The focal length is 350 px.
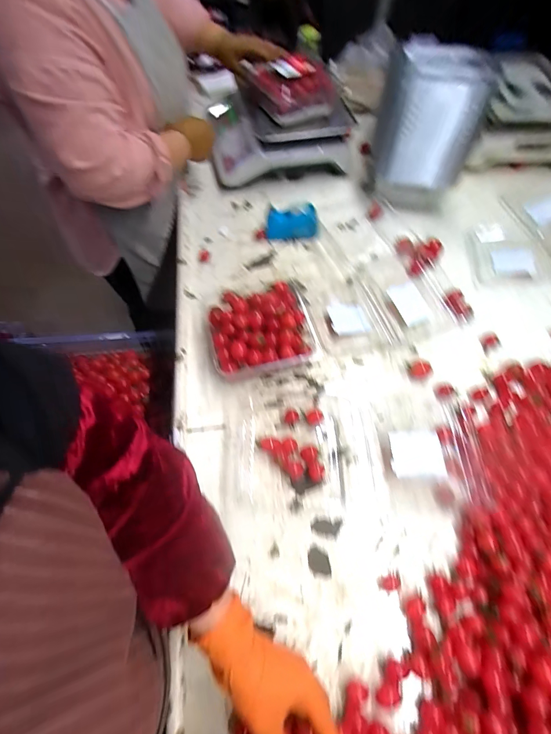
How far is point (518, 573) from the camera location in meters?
0.427

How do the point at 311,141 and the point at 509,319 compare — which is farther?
the point at 311,141

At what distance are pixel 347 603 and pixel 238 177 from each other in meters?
0.823

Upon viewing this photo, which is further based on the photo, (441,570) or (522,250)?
(522,250)

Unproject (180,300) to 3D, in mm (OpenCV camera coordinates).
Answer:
(-176, -123, 657)

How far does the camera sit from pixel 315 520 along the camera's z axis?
0.495 metres

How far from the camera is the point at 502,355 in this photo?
0.620m

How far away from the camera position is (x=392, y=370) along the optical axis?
2.001ft

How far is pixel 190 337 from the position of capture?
62.0 cm

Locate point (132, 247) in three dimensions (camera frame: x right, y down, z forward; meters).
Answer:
(-0.343, -0.287, 0.849)

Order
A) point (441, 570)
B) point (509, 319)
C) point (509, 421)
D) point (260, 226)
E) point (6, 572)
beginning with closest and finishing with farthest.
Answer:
point (6, 572) → point (441, 570) → point (509, 421) → point (509, 319) → point (260, 226)

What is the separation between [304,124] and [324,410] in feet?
2.065

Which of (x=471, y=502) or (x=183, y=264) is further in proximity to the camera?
(x=183, y=264)

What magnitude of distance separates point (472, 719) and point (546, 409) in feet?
1.396

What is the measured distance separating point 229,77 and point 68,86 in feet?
2.204

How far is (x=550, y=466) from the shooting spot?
0.517m

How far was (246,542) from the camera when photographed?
47.6 centimetres

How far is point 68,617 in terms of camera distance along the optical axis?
0.660 ft

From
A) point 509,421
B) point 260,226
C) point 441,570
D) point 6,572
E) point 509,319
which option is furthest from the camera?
point 260,226

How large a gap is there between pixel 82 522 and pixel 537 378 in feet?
2.218

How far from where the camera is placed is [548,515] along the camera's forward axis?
0.471 m

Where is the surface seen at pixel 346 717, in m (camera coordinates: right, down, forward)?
(0.077, 0.380, 0.384)

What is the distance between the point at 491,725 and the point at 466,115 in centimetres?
89.4
